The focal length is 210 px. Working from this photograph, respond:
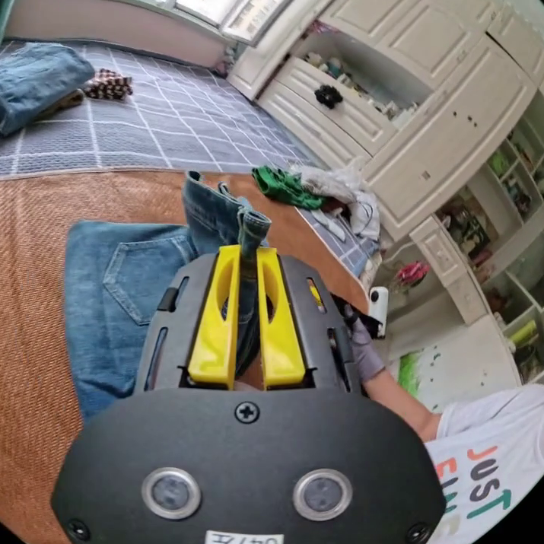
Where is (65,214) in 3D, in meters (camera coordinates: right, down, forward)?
(-0.428, -0.107, 0.302)

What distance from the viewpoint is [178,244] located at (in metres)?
0.47

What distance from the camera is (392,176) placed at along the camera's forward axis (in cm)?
145.2

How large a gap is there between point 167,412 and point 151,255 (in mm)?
432

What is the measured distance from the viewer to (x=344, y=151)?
1582 millimetres

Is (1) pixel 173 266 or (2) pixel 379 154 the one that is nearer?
(1) pixel 173 266

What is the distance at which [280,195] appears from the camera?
0.94 metres

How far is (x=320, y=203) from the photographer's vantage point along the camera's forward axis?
1.17 meters

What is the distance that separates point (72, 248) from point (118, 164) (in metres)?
0.32

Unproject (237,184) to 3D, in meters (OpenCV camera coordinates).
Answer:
(-0.135, -0.353, 0.811)

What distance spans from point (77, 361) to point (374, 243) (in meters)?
1.65

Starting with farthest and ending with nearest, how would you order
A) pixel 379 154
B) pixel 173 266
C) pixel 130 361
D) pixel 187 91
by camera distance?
1. pixel 379 154
2. pixel 187 91
3. pixel 173 266
4. pixel 130 361

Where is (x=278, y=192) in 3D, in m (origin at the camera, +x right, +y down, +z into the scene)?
(0.035, -0.356, 0.919)

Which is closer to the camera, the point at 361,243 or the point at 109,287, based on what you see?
the point at 109,287

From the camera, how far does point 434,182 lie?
1.29 meters

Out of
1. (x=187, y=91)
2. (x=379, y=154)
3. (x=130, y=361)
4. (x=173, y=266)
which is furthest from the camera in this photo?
(x=379, y=154)

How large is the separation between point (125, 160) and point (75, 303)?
0.47 metres

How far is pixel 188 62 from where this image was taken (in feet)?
5.00

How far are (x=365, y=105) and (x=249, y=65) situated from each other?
1332mm

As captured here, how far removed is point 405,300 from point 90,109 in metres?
3.08

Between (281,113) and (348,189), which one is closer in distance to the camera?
(348,189)

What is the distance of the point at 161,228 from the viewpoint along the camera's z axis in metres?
0.46

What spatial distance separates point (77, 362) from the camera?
0.705 ft
